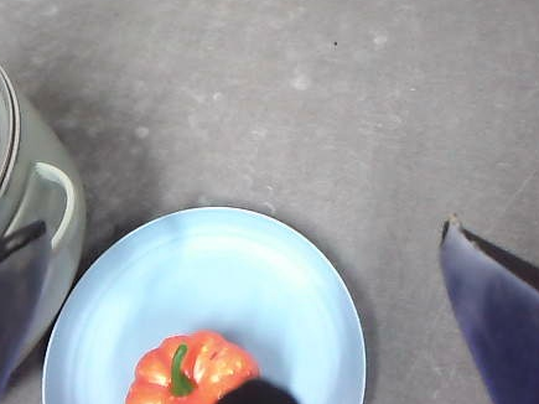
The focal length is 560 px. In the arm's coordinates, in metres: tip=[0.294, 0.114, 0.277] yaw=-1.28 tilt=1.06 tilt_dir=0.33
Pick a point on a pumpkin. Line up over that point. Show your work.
Pumpkin: pixel (190, 378)
Where the gripper would land: below the image
Gap right in the image ≈ -0.043 m
Gap up in the image ≈ 0.024 m
Image right, in the arm's axes = (cos(yaw), sin(yaw)) = (cos(-1.28), sin(-1.28)) = (0.287, -0.958)
Image up, in the arm's axes = (-sin(yaw), cos(yaw)) = (0.958, 0.287)
Move = gap right × image right + gap up × image up = -0.043 × (0.287, -0.958) + 0.024 × (0.958, 0.287) = (0.011, 0.048) m
New position = tip + move = (0.294, 0.114) + (0.011, 0.048) = (0.305, 0.162) m
Distance to move = √(0.011² + 0.048²) = 0.049 m
Lined up before the move (within 0.02 m)? 0.049 ≥ 0.02, so no
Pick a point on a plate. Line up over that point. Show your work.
Plate: pixel (213, 280)
Where the gripper would land: below the image
Gap right in the image ≈ -0.038 m
Gap up in the image ≈ 0.102 m
Image right, in the arm's axes = (cos(yaw), sin(yaw)) = (cos(-1.28), sin(-1.28)) = (0.287, -0.958)
Image up, in the arm's axes = (-sin(yaw), cos(yaw)) = (0.958, 0.287)
Move = gap right × image right + gap up × image up = -0.038 × (0.287, -0.958) + 0.102 × (0.958, 0.287) = (0.087, 0.066) m
New position = tip + move = (0.294, 0.114) + (0.087, 0.066) = (0.381, 0.180) m
Distance to move = √(0.087² + 0.066²) = 0.109 m
Lined up before the move (within 0.02 m)? 0.109 ≥ 0.02, so no
